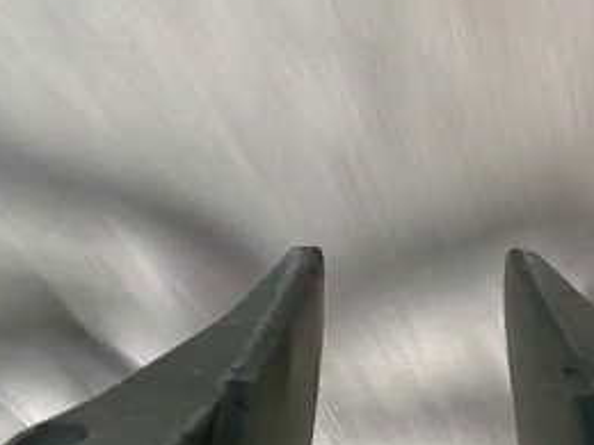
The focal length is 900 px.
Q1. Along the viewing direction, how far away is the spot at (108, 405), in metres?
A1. About 0.091 metres.

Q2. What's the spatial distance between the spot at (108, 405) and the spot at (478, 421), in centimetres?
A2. 21.2 centimetres or so.

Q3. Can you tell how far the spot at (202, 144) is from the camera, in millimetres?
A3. 282 millimetres.

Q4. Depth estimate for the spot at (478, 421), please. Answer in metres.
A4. 0.283 metres or so.

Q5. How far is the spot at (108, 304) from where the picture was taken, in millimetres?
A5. The depth is 316 millimetres.

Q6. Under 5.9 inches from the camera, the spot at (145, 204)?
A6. No.

